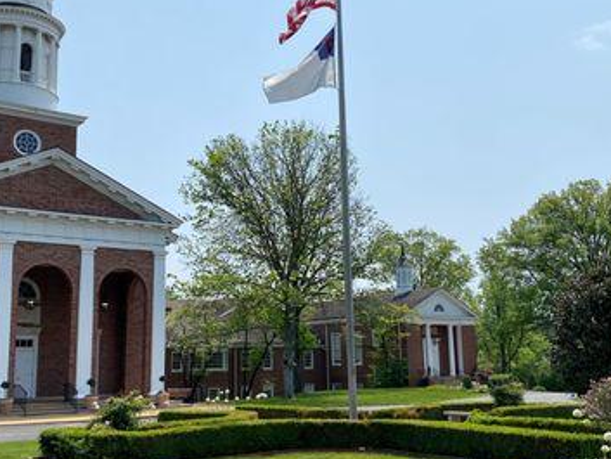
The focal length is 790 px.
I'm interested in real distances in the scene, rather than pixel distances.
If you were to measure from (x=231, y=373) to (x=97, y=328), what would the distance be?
1873 centimetres

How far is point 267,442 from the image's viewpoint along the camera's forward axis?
16370mm

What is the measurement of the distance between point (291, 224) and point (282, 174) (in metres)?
2.49

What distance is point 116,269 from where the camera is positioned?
111 ft

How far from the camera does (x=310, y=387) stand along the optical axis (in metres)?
54.0

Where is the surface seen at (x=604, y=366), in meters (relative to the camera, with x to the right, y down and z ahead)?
(9.04, 4.13, 24.12)

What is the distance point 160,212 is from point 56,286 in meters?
5.53

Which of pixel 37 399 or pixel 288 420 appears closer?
pixel 288 420

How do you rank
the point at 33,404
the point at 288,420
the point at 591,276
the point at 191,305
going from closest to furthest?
the point at 288,420, the point at 591,276, the point at 33,404, the point at 191,305

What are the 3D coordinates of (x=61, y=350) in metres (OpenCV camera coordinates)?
(-10.34, 5.13, 33.36)

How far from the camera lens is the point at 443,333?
5550 centimetres

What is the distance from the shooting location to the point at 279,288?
119 feet

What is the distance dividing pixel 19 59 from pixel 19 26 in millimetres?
1544

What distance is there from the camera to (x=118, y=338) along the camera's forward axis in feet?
119

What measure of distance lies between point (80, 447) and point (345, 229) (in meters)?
7.34

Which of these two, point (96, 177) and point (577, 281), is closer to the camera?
point (577, 281)

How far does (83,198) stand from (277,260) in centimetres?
1011

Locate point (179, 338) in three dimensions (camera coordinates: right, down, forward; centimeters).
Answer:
(-685, 591, 4279)

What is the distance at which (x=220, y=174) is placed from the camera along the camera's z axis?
38.5m

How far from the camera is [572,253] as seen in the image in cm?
5388

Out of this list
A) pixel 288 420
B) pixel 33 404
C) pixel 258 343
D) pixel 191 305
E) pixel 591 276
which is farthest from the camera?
pixel 258 343

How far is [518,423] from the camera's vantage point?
1551 centimetres
